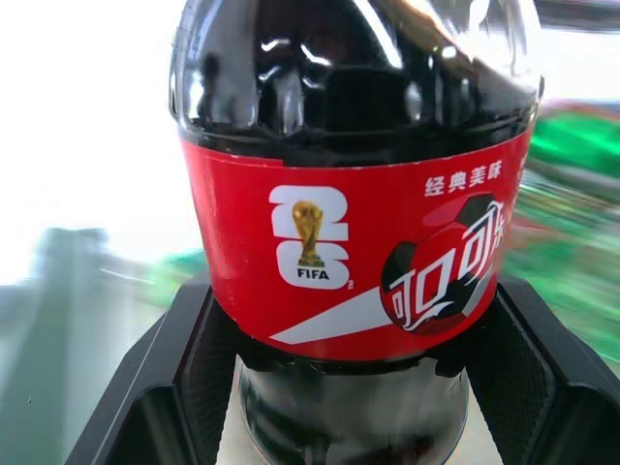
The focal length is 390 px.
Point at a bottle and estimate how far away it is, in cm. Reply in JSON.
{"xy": [369, 307], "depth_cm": 5.6}
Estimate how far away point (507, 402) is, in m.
0.070
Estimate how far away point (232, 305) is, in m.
0.065
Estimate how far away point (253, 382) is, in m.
0.079
